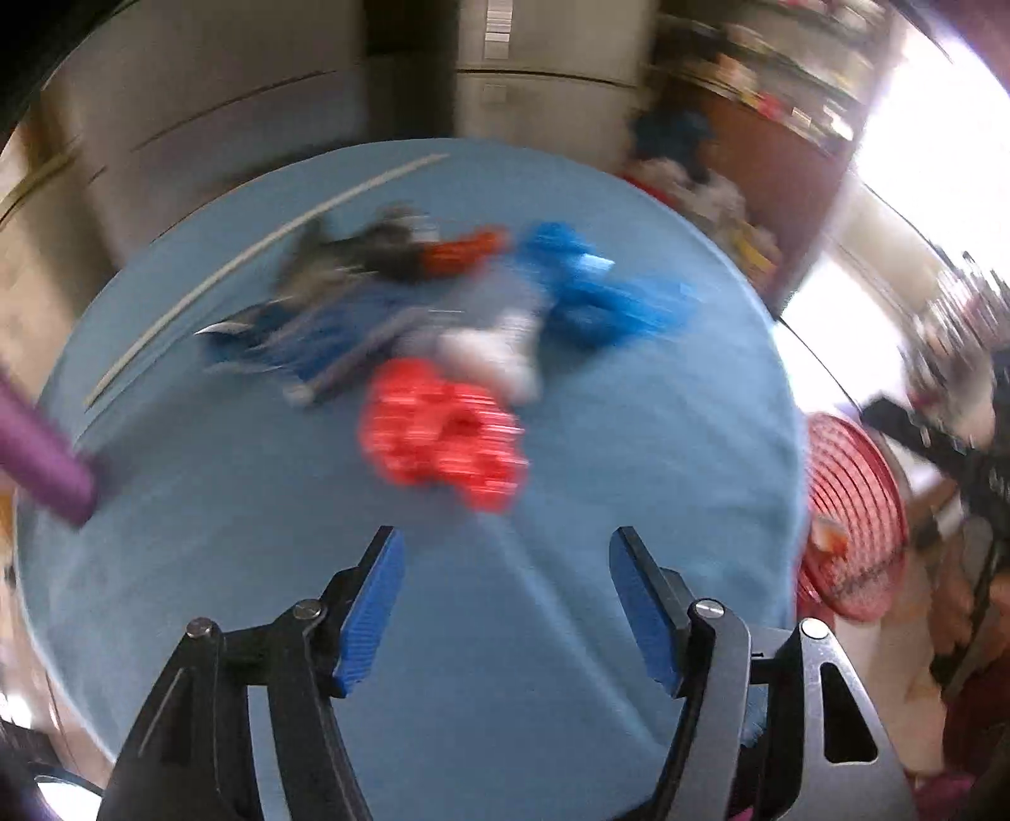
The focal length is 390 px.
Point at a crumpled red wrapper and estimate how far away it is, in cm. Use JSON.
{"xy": [442, 443], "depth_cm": 17.1}
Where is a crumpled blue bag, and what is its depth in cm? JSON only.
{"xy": [600, 291], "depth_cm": 23.7}
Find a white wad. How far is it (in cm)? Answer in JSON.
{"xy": [487, 357], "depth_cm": 19.7}
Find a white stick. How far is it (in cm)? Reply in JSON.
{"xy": [238, 262], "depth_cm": 30.0}
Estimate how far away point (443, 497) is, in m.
0.197
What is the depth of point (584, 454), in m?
0.217
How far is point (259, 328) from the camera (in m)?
0.223
